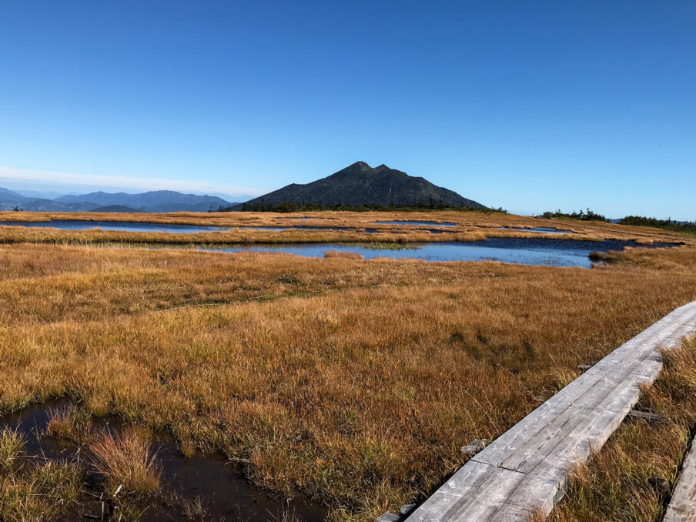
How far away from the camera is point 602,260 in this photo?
39685 mm

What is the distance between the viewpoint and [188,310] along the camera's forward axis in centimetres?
1239

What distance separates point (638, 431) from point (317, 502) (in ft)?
12.0

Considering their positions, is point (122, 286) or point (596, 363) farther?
point (122, 286)

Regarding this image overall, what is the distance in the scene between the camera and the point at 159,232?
164ft

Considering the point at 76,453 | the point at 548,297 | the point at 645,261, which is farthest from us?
the point at 645,261

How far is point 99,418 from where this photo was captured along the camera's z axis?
580 centimetres

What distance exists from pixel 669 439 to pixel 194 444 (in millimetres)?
5433

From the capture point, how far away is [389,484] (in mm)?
4125

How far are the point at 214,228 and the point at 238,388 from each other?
217 feet

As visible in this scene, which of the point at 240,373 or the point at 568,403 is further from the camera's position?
the point at 240,373

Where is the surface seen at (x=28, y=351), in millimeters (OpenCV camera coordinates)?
(-6260, 1776, 7698)

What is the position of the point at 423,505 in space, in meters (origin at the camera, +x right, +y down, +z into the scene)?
(0.62, 2.01, 3.22)

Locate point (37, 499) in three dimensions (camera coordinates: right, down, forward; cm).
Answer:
(-318, 245, 403)

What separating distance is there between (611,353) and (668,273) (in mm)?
23020

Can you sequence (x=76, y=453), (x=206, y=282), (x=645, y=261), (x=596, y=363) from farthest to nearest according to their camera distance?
1. (x=645, y=261)
2. (x=206, y=282)
3. (x=596, y=363)
4. (x=76, y=453)

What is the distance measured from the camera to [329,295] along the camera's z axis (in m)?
15.8

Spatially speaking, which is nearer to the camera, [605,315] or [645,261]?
[605,315]

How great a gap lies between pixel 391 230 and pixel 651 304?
55012mm

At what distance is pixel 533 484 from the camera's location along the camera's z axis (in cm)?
340

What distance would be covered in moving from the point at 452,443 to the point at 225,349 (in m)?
5.35

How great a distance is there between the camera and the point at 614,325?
1032cm

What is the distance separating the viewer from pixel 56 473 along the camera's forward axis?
14.3ft
